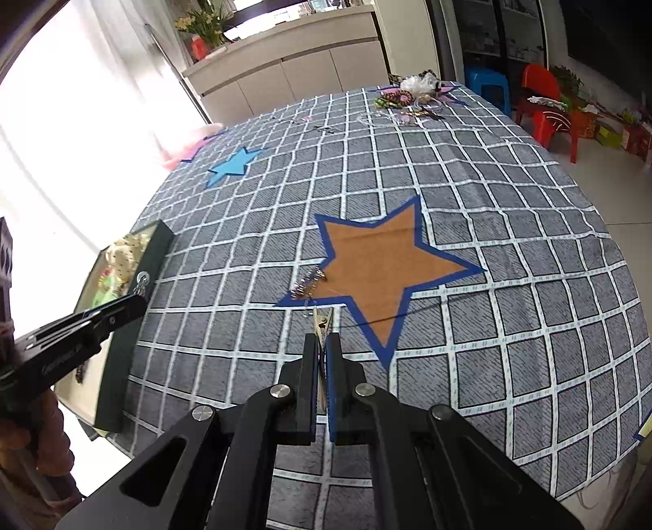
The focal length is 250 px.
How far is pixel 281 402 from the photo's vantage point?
2.84 inches

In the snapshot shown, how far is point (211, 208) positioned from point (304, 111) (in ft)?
1.07

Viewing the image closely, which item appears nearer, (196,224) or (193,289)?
(193,289)

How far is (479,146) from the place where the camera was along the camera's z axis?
24.9cm

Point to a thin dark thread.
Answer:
(407, 313)

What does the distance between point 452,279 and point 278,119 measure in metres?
0.52

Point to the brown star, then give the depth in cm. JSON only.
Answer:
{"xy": [383, 261], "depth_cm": 19.6}

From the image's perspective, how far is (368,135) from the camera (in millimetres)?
322

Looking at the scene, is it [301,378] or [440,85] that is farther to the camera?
[440,85]

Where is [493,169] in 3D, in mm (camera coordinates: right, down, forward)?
(203, -126, 219)

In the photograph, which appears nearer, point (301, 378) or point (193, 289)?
point (301, 378)

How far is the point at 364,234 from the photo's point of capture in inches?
8.53

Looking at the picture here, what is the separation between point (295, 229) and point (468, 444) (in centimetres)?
22.9

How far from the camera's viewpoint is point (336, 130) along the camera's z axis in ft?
1.18

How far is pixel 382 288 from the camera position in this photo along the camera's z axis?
0.18 meters

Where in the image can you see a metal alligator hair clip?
[321, 320]

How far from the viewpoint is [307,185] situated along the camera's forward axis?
286 millimetres

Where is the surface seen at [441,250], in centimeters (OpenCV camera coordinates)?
(9.9, -2.2, 18.4)

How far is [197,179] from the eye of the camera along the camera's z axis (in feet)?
1.38

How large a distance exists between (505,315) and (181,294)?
0.30m
